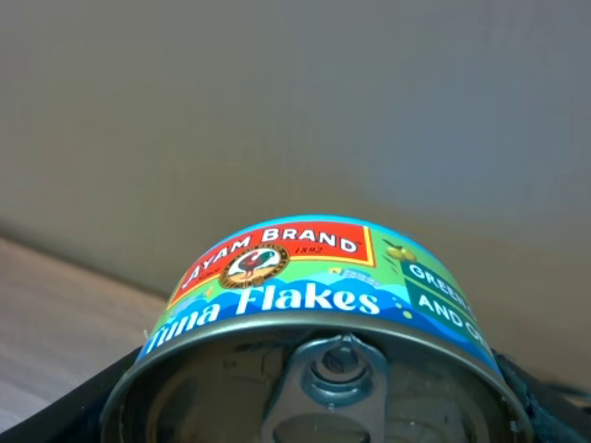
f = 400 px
Question: From the camera, how far is point (x=15, y=229)?
Answer: That's 399 millimetres.

Question: Depth ordering question: point (x=255, y=92) in front of point (x=8, y=74) relative to the camera?
Answer: yes

Question: From the camera's point of view, which is nearer: point (x=315, y=185) or point (x=223, y=379)?
Answer: Point (x=223, y=379) is closer to the camera.

Question: Which is closest to the camera between point (x=346, y=191) and point (x=159, y=246)?
Answer: Point (x=346, y=191) sits closer.

Question: Tell me the distance between point (x=15, y=229) and point (x=315, y=185).
Answer: Around 334 millimetres, point to point.

